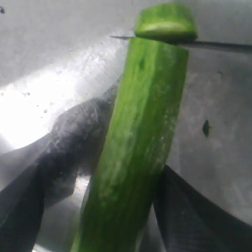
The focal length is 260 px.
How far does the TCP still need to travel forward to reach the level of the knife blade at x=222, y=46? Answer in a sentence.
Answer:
The gripper's remaining advance to be level with the knife blade at x=222, y=46 is 2.2cm.
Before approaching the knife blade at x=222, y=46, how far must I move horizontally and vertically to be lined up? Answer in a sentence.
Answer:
You point straight at the knife blade at x=222, y=46 after moving 5.7cm to the right and 5.9cm up.
